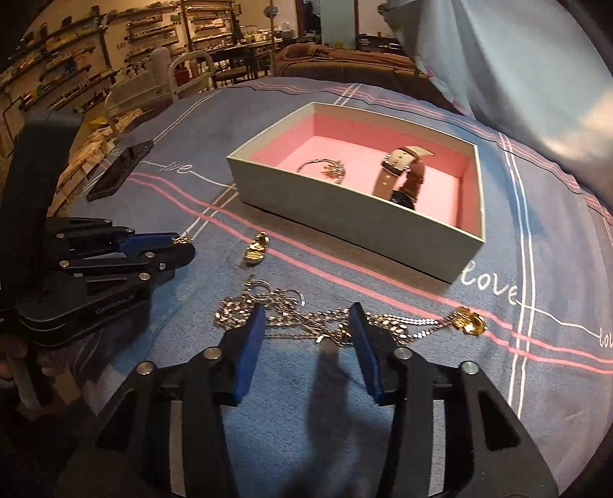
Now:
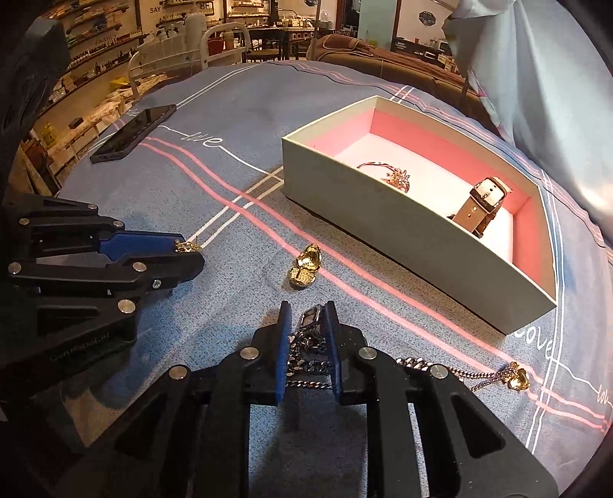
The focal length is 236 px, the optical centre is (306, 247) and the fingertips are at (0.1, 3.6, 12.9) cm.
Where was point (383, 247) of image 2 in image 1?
[317, 224]
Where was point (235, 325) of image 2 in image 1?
[207, 298]
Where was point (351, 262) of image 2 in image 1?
[292, 240]
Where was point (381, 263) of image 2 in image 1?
[319, 237]
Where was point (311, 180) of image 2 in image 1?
[254, 185]
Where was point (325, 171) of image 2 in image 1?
[265, 177]
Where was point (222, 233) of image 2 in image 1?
[196, 237]
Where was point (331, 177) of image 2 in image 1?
[270, 181]
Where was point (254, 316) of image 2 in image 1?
[221, 290]
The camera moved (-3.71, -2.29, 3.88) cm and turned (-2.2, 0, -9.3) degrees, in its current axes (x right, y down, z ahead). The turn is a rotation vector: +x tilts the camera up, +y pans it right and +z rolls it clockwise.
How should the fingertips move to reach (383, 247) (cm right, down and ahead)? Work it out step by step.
Same point in image 1: (317, 224)
Lens distortion: small
With the camera's turn undone = (317, 224) rotated by (2.2, 0, 9.3) degrees = (321, 217)
Shift in x = 321 - 383 = -62 px
Pixels from centre = 321 - 306 = 15 px
Depth = (focal length * move right - pixels from centre * move ahead) / shift = (236 * (-3.71) - 15 * 3.88) / (-62) = (-875.56 - 58.2) / (-62) = -933.76 / (-62) = 15.1 cm
Right of the camera ~ 5.1 cm
Down from the camera ~ 0.0 cm
From the fingertips = (right, down, depth) - fingertips = (5.1, 0.0, 15.1) - (0.1, 3.6, 12.9) = (5.0, -3.6, 2.2) cm
Would the fingertips close on that exact spot? no
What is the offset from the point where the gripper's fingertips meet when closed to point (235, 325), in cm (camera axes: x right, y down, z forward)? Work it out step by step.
Same point in image 1: (207, 298)
Lens distortion: small
With the camera's turn undone = (207, 298) rotated by (2.2, 0, 9.3) degrees = (201, 272)
Shift in y = 272 - 325 = -53 px
Pixels from centre = 272 - 247 = 25 px
Depth = (focal length * move down - pixels from centre * move ahead) / shift = (236 * (-2.29) - 25 * 3.88) / (-53) = (-540.44 - 97) / (-53) = -637.44 / (-53) = 12.0 cm
Right of the camera ~ -3.9 cm
Down from the camera ~ 4.3 cm
From the fingertips = (right, down, depth) - fingertips = (-3.9, 4.3, 12.0) - (0.1, 3.6, 12.9) = (-4.0, 0.7, -0.9) cm
Would the fingertips close on that exact spot? maybe
